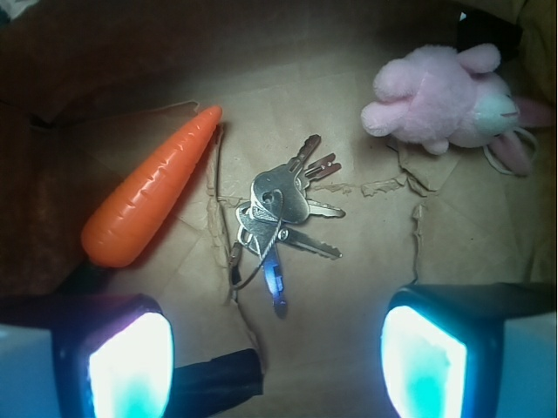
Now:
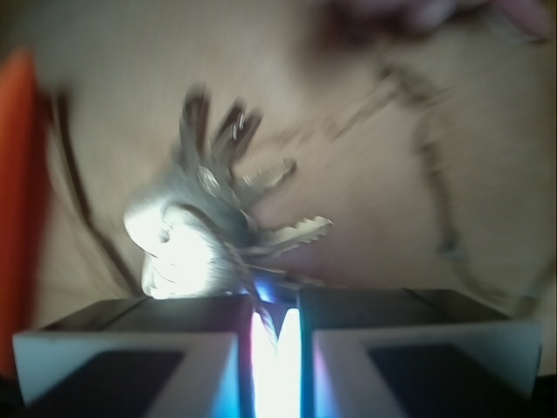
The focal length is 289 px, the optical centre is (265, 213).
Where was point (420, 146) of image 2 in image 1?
[412, 217]
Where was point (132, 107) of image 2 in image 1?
[259, 146]
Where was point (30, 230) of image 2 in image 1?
[185, 191]
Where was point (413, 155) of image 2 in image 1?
[405, 221]
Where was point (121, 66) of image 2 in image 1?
[261, 122]
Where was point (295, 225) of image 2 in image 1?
[324, 237]
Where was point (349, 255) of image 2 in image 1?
[349, 264]
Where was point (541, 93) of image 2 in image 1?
[502, 209]
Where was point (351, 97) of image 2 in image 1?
[379, 178]
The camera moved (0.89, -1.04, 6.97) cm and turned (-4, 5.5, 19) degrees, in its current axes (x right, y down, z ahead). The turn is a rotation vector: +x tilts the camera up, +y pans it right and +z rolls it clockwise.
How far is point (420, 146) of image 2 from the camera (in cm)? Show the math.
In image 1: (412, 217)
Lens distortion: small
Without the rotation = (412, 217) rotated by (4, -5.5, -19) degrees = (370, 155)
Parallax in x = 370 - 420 = -50 px
Pixels from centre = 370 - 265 = 105 px
Depth = (focal length * move right - pixels from centre * move ahead) / parallax = (289 * 0.89 - 105 * 6.97) / (-50) = (257.21 - 731.85) / (-50) = -474.64 / (-50) = 9.5 cm
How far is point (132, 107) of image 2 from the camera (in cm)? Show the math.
In image 1: (259, 146)
Lens distortion: small
Without the rotation = (259, 146) rotated by (4, -5.5, -19) degrees = (206, 134)
Parallax in x = 206 - 132 = 74 px
Pixels from centre = 206 - 265 = -59 px
Depth = (focal length * move right - pixels from centre * move ahead) / parallax = (289 * 0.89 - (-59) * 6.97) / 74 = (257.21 - (-411.23)) / 74 = 668.44 / 74 = 9.0 cm
